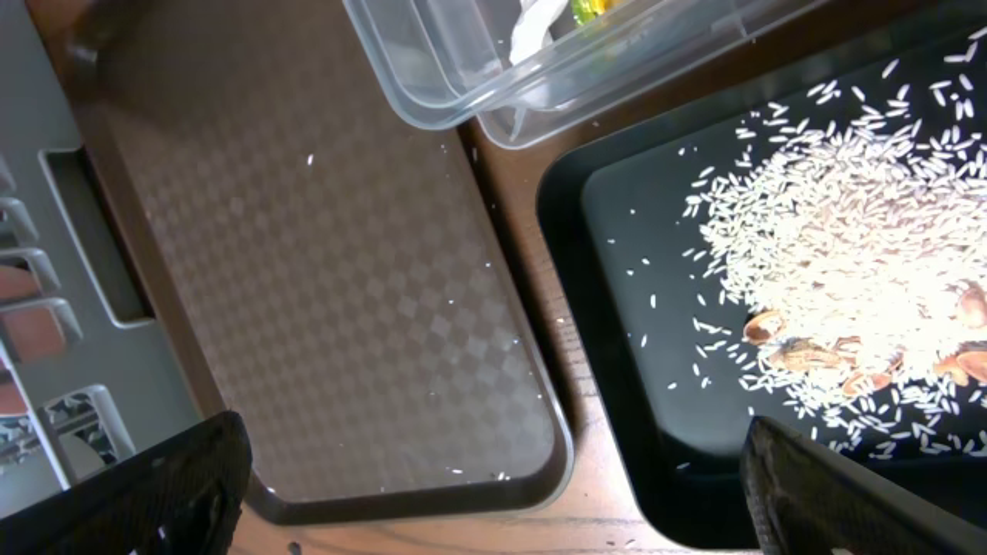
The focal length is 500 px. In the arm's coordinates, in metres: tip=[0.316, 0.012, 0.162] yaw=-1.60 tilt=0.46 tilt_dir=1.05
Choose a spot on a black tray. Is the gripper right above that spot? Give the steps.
Black tray: at (614, 185)
Spot straight below the gripper: (627, 279)
Offset right in the picture ≈ -0.007 m
Offset up in the picture ≈ 0.045 m
Picture right, in the arm's axes = (cos(yaw), sin(yaw)) = (cos(-1.60), sin(-1.60)) = (-0.029, -1.000)
Picture up, in the arm's axes = (-sin(yaw), cos(yaw)) = (1.000, -0.029)
Move = offset right × picture right + offset up × picture up = -0.007 × (-0.029, -1.000) + 0.045 × (1.000, -0.029) = (0.045, 0.006) m
Goal = tip + move = (0.316, 0.012) + (0.045, 0.006) = (0.361, 0.018) m
Length of the move = √(0.045² + 0.006²) = 0.045 m
Lined up (within 0.02 m)? 0.045 ≥ 0.02, so no
